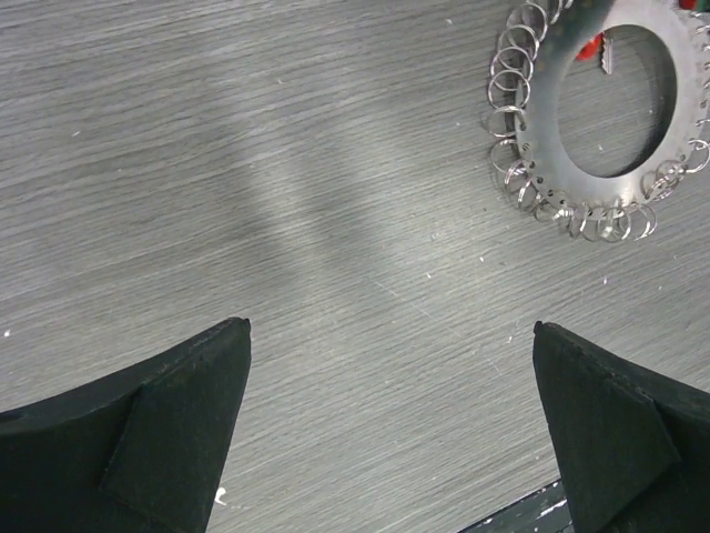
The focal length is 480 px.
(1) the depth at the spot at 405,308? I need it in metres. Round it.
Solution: Close to 0.27 metres.
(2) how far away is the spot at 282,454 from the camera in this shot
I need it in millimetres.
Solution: Depth: 270 millimetres.
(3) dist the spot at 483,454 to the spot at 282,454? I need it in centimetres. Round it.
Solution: Approximately 13 centimetres.
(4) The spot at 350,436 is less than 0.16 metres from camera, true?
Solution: Nope
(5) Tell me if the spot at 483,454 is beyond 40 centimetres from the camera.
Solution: Nope
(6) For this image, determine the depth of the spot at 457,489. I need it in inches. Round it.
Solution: I'd estimate 12 inches.
